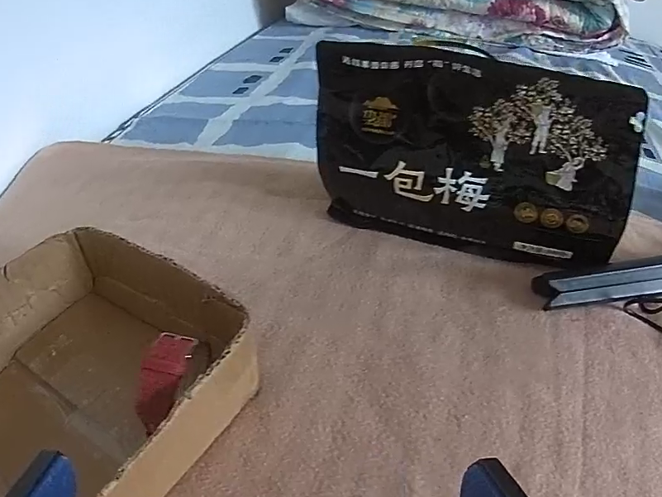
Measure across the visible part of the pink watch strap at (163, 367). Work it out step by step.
True size: about 4.7 cm
Edge pixels: (140, 420), (178, 335)
Apparent size = sqrt((178 - 140)^2 + (420 - 335)^2) = 93 px
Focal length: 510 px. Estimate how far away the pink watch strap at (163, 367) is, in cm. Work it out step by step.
Depth = focal length * true size / apparent size = 510 * 4.7 / 93 = 25.8 cm
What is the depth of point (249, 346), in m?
0.265
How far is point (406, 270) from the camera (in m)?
0.365
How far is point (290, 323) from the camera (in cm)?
33.8
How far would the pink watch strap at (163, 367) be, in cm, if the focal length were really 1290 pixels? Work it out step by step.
Depth = focal length * true size / apparent size = 1290 * 4.7 / 93 = 65.2 cm
